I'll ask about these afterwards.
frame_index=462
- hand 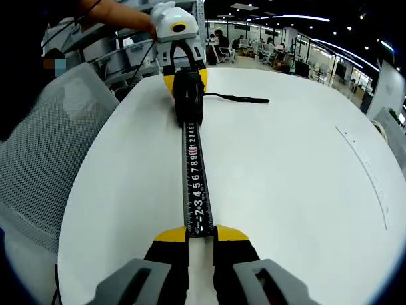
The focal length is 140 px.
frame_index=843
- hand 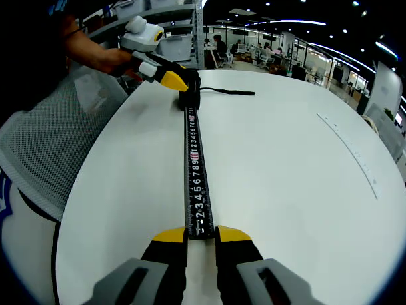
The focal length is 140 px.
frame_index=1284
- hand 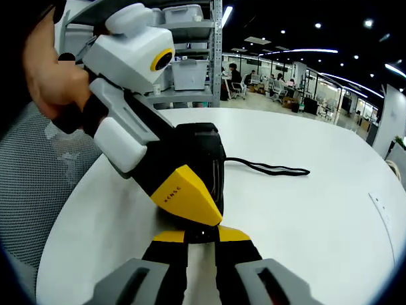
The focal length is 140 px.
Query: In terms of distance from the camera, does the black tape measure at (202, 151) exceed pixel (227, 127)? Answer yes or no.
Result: No
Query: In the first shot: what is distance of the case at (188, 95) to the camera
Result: The depth is 19.4 cm.
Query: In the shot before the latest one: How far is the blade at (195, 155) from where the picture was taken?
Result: About 18.2 cm.
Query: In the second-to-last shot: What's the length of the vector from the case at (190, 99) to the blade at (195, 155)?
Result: About 14.3 cm.
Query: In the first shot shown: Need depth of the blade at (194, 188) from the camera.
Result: Close to 14.0 cm.
